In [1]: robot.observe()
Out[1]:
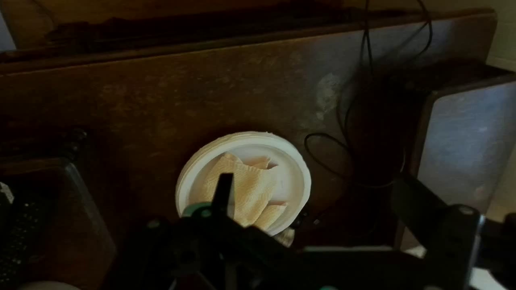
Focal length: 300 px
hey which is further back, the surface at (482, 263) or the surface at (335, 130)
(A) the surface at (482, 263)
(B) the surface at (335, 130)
(B) the surface at (335, 130)
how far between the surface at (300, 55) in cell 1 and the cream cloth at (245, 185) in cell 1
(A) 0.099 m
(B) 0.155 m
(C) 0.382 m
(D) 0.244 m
(D) 0.244 m
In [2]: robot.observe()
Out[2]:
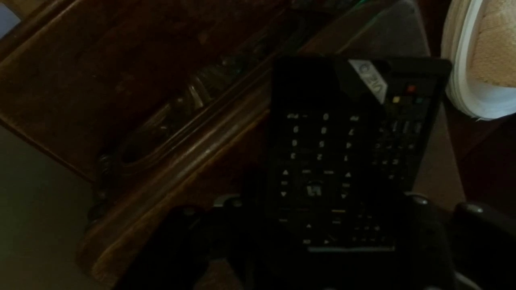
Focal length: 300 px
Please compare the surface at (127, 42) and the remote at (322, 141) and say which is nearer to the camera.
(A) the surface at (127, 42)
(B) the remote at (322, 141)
(B) the remote at (322, 141)
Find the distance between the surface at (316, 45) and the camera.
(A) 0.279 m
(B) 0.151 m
(B) 0.151 m
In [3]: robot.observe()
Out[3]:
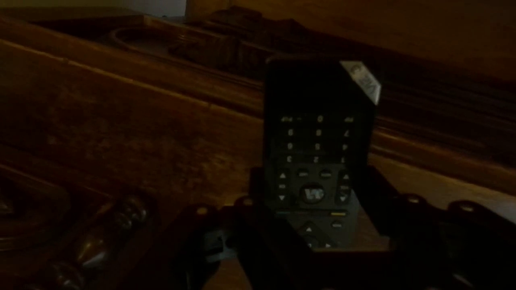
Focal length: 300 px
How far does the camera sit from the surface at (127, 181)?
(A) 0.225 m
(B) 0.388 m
(A) 0.225 m
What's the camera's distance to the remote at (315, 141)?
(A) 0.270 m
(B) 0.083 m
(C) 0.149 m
(C) 0.149 m
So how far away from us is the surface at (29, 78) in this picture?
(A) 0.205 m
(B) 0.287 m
(A) 0.205 m
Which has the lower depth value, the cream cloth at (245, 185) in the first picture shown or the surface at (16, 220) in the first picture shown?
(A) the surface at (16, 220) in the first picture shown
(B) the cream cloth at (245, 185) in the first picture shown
(A) the surface at (16, 220) in the first picture shown
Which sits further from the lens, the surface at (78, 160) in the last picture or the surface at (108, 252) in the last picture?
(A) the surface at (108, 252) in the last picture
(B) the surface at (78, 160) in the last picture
(B) the surface at (78, 160) in the last picture
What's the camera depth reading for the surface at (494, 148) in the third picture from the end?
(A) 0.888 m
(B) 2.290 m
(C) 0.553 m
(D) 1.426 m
(C) 0.553 m
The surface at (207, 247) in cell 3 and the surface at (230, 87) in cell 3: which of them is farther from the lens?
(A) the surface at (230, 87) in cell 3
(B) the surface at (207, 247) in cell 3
(A) the surface at (230, 87) in cell 3
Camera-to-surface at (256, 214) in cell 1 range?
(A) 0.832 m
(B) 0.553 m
(B) 0.553 m
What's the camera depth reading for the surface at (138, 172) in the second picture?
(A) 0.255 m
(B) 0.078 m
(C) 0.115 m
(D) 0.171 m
(D) 0.171 m
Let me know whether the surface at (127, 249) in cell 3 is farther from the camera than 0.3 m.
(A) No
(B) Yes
(A) No
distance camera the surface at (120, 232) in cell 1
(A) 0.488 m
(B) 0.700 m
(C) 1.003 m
(A) 0.488 m
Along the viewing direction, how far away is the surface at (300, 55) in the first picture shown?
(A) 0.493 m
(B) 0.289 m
(A) 0.493 m
